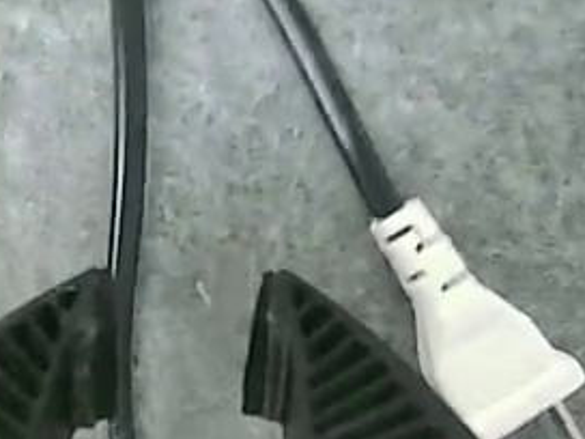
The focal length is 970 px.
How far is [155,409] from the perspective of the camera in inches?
6.45

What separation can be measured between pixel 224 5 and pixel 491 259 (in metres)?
0.063

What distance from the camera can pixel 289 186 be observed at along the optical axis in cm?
16.3

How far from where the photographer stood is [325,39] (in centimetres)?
16.1

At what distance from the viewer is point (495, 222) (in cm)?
17.2

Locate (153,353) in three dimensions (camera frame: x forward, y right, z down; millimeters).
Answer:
(162, -23, 22)

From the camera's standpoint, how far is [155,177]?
158 mm

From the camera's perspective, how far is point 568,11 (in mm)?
170

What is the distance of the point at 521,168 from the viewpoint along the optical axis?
17.2 centimetres

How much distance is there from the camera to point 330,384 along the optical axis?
111mm

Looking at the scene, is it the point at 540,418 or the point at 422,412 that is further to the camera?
the point at 540,418

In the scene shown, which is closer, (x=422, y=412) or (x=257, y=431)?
(x=422, y=412)

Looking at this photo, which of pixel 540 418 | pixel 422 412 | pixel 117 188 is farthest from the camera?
pixel 540 418

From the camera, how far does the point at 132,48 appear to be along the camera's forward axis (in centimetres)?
15.2

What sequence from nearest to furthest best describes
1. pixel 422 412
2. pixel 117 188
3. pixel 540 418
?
pixel 422 412 < pixel 117 188 < pixel 540 418

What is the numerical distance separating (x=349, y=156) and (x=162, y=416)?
2.10 inches

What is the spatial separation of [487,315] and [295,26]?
0.055 meters

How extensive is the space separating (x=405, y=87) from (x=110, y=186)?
5.2 centimetres

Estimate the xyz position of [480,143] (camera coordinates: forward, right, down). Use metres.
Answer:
(0.170, 0.031, -0.013)

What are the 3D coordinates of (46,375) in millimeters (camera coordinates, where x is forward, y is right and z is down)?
(108, -27, 17)

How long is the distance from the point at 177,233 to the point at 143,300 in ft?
0.041

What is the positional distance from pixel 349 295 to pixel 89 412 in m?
0.061
